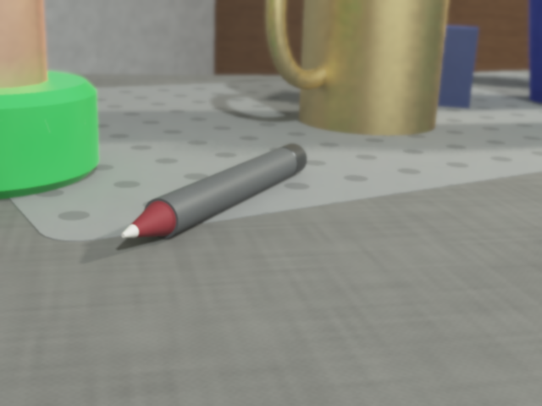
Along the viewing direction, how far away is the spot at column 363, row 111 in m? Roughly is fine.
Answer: 0.37
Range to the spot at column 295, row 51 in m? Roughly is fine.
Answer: 3.75
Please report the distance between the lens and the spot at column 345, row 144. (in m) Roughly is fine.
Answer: 0.35
